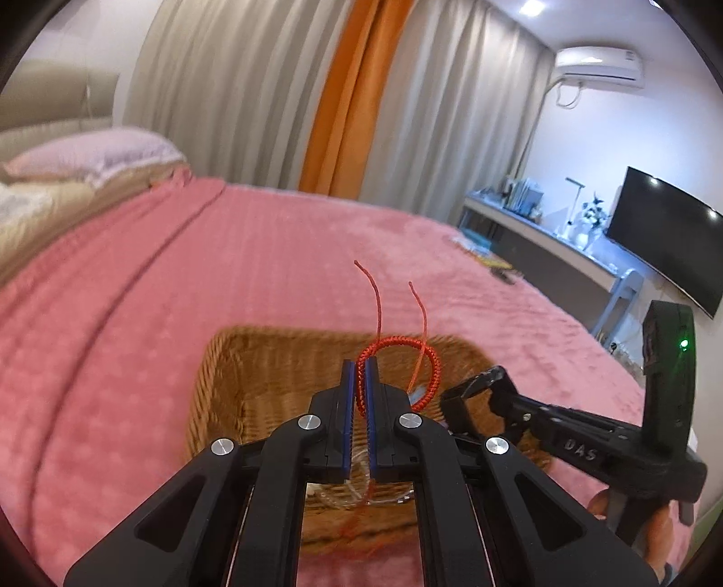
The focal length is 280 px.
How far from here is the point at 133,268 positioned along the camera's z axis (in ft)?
1.099

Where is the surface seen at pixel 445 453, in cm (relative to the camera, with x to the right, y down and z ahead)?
(2.2, 4.1, 6.4)

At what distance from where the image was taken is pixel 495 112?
170.1 centimetres

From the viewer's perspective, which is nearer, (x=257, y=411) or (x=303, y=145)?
(x=257, y=411)

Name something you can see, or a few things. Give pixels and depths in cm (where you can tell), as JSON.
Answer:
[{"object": "wicker basket", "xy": [226, 388], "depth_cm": 20.3}, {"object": "TV", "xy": [664, 235]}, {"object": "pink bedspread", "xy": [158, 294], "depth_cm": 32.6}, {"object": "red braided cord bracelet", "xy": [424, 351]}]

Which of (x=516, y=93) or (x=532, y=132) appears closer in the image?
(x=516, y=93)

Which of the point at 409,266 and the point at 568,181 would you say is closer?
the point at 409,266

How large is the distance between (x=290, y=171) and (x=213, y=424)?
5.790 ft

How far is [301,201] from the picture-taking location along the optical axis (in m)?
1.051

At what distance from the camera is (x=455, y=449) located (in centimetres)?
6.5

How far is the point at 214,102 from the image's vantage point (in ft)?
4.081

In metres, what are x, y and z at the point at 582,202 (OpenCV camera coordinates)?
(1.598, -0.703, 1.454)

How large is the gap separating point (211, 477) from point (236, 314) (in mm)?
322

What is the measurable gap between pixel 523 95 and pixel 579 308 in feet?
6.248

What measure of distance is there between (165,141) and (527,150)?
2613 mm

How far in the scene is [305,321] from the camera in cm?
37.2

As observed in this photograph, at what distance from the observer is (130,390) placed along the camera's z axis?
189mm

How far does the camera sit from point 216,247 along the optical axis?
1.662 ft
